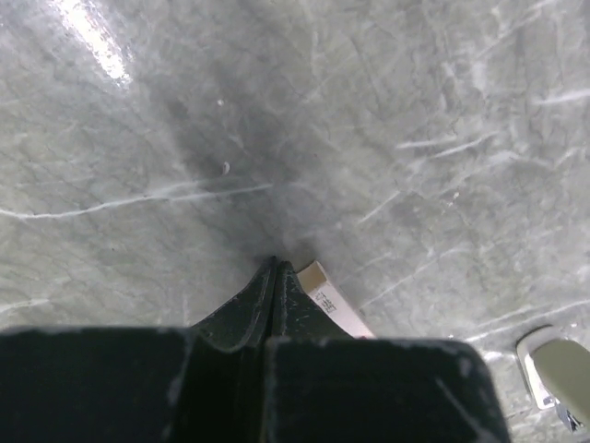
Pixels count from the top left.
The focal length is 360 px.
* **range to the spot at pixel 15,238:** 12.3 cm
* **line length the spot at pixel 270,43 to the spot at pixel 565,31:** 10.2 cm
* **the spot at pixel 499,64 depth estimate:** 12.5 cm
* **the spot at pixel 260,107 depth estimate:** 11.6 cm
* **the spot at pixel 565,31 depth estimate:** 12.3 cm
